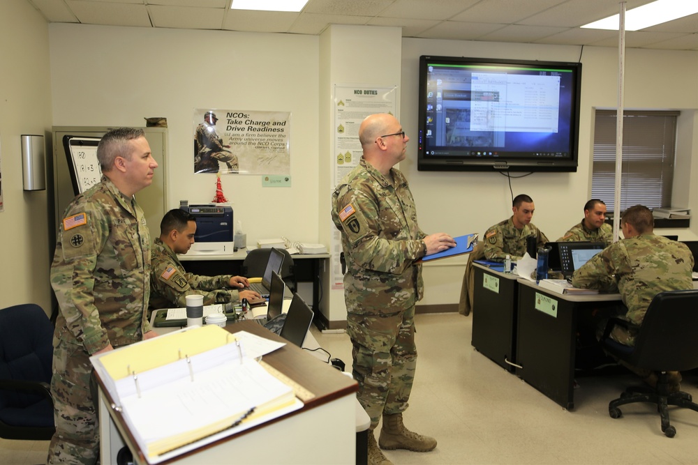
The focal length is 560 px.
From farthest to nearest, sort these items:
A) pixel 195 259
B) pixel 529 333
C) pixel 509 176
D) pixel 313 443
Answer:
pixel 509 176 > pixel 195 259 > pixel 529 333 > pixel 313 443

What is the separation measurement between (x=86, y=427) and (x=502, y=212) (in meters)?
4.84

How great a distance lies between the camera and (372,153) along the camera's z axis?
2752mm

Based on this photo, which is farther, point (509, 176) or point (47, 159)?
point (509, 176)

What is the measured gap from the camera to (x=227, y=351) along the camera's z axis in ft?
4.75

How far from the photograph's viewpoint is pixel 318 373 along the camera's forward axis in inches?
59.3

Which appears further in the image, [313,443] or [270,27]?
[270,27]

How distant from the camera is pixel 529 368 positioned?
3.96 m

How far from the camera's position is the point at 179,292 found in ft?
10.4

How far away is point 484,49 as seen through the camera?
5.82m

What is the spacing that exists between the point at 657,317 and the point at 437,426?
1.41 m

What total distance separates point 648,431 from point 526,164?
3156mm

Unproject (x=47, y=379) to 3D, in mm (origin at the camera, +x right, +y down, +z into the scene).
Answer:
(-1406, 688, 2592)

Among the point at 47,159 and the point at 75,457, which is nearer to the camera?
the point at 75,457

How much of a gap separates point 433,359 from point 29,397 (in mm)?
2979

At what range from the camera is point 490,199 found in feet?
19.6

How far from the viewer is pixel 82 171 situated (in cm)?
432

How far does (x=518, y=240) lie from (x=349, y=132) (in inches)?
72.9

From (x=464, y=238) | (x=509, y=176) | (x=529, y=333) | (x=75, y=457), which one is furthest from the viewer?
(x=509, y=176)

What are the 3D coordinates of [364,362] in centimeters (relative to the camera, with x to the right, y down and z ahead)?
(7, 64, 273)

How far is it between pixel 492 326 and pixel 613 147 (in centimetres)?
319

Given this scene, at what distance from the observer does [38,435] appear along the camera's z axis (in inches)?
91.2

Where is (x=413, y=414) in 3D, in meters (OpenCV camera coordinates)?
(0.41, 1.15, 3.51)
